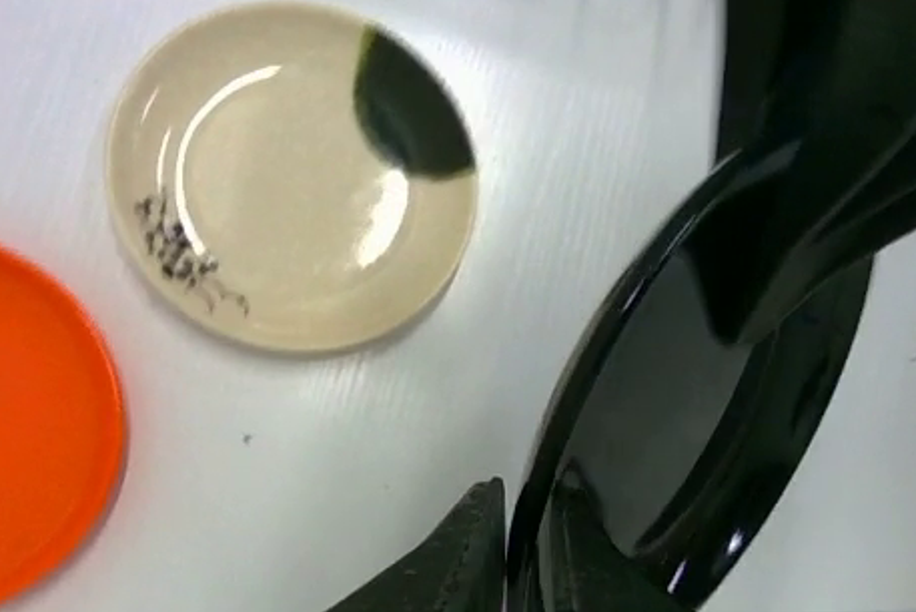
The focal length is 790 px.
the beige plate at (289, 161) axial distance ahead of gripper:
8.9 inches
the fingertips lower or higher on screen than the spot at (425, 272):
Lower
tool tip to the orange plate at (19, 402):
10.5 inches
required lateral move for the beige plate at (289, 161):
Left
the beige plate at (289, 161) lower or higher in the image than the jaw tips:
Higher
